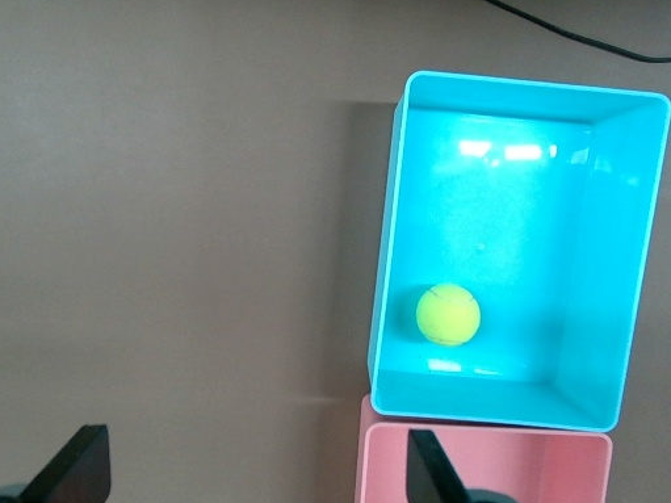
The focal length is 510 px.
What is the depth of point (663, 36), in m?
0.538
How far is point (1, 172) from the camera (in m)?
0.557
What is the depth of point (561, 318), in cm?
57.4
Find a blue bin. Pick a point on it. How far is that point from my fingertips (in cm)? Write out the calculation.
Where the fingertips would meet: at (262, 440), depth ≈ 16.4 cm
Blue bin: at (521, 187), depth ≈ 55.7 cm
Forward = object depth - fingertip depth = 55.7 - 16.4 = 39.3 cm
Right of the fingertips ≈ 26.0 cm
Down from the fingertips ≈ -13.5 cm
Straight-line distance = sqrt(forward^2 + right^2 + down^2) = sqrt(39.3^2 + 26.0^2 + (-13.5)^2) = 49.0 cm
